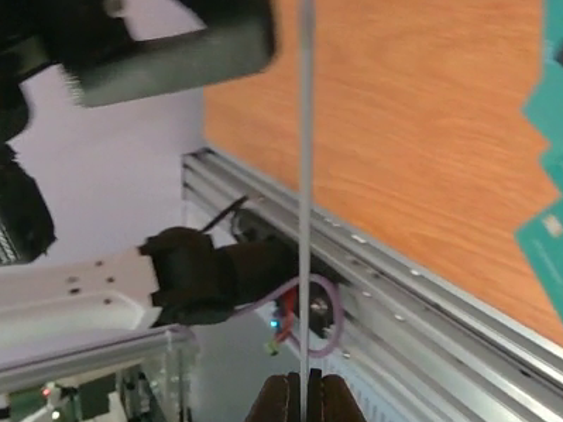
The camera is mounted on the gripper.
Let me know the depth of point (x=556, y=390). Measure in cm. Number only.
33.1

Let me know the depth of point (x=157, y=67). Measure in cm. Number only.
12.9

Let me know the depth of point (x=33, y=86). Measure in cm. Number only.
70.6

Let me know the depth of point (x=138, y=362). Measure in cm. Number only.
88.5

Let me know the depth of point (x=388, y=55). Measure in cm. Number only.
40.2

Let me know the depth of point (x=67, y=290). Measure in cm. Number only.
45.5

